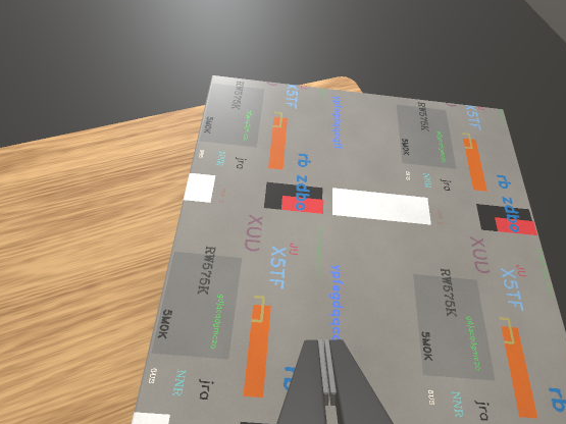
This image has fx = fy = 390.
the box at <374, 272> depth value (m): 0.190
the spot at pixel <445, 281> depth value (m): 0.190
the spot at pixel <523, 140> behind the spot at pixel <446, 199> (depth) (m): 0.089
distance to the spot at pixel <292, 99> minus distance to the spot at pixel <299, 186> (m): 0.034
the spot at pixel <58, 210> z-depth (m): 0.242
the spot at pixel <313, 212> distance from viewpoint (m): 0.205
